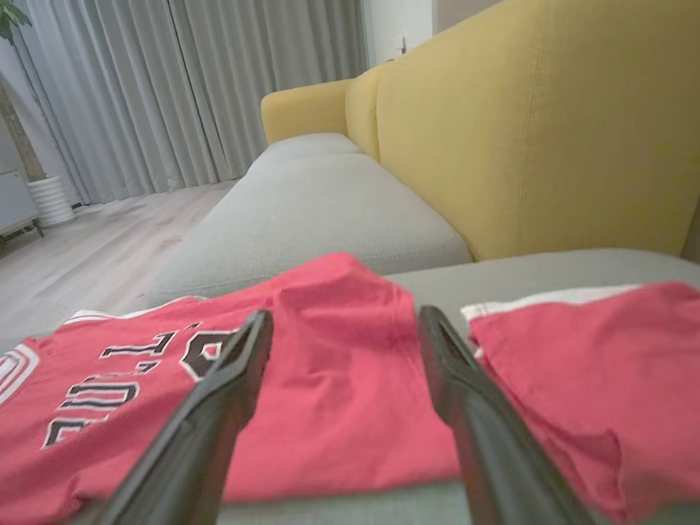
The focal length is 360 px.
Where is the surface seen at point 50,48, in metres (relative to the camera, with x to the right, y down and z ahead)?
(-2.502, -1.798, 2.977)

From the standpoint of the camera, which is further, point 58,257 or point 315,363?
point 58,257

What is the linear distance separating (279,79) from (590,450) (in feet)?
11.949

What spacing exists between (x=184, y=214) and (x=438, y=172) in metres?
2.184

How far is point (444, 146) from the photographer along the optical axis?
0.723m

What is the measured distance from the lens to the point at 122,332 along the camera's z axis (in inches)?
14.19

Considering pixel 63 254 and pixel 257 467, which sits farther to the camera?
pixel 63 254

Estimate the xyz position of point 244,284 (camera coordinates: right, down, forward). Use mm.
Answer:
(-166, 35, 563)

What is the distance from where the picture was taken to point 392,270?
1.867 feet

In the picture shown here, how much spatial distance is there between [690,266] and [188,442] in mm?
510

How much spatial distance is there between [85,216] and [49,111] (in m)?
1.082

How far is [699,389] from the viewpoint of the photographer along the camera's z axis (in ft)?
0.551

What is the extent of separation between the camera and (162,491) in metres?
0.057

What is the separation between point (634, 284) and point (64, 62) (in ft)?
13.699

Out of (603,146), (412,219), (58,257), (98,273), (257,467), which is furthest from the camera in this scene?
(58,257)

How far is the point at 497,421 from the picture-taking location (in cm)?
6.7

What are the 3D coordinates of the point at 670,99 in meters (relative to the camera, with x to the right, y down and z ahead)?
(0.402, -0.205, 0.462)

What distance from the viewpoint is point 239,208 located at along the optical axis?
33.05 inches

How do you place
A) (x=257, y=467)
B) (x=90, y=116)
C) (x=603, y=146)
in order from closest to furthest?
(x=257, y=467) → (x=603, y=146) → (x=90, y=116)

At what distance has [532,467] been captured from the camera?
0.191 ft

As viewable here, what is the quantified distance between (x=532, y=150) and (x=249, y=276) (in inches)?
17.40

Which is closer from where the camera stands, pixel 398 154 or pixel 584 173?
pixel 584 173

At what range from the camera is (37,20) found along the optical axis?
113.83 inches
